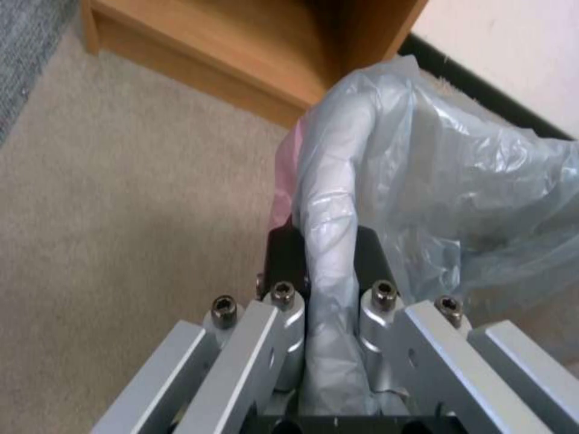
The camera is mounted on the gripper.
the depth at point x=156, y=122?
41.2 centimeters
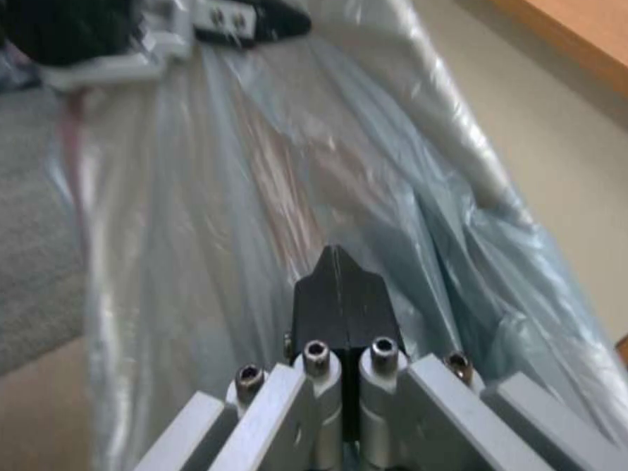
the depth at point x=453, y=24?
35.3 centimeters
